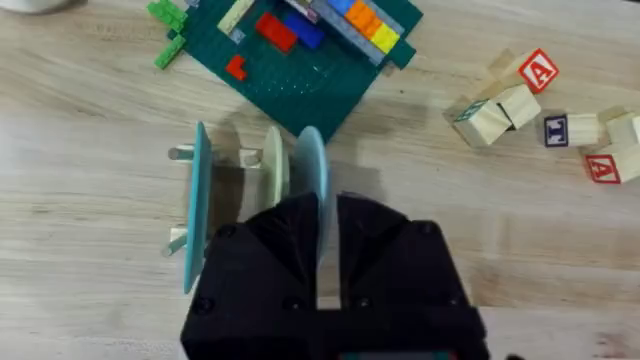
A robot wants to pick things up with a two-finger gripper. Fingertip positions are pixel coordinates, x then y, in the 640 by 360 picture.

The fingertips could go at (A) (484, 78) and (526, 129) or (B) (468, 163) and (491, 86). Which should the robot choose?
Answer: A

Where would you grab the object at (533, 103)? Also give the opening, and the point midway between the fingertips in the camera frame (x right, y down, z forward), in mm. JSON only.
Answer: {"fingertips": [[481, 82], [523, 130]], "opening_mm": 61, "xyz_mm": [166, -64, 341]}

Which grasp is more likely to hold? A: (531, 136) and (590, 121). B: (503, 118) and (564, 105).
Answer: A

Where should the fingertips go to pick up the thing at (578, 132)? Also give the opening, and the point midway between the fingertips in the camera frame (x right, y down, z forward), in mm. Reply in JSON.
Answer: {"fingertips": [[554, 104], [558, 159]], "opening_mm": 52, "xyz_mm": [222, -41, 349]}

